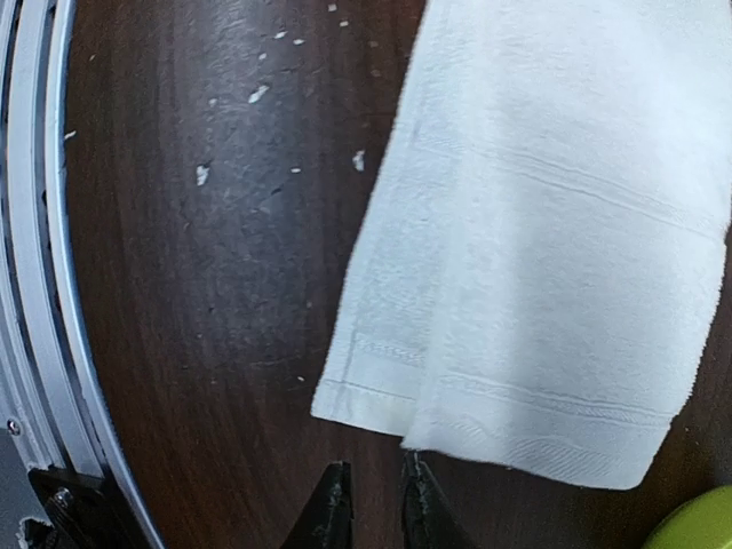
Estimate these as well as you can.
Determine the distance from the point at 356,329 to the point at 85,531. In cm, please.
roughly 20.8 centimeters
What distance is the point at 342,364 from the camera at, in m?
Roughly 0.127 meters from the viewpoint.
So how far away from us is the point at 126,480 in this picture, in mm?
It's about 141 millimeters away.
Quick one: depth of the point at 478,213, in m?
It's roughly 0.119 meters from the lens.
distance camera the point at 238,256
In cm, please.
Close to 12.4 centimeters.
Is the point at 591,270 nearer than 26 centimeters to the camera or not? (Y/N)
Y.
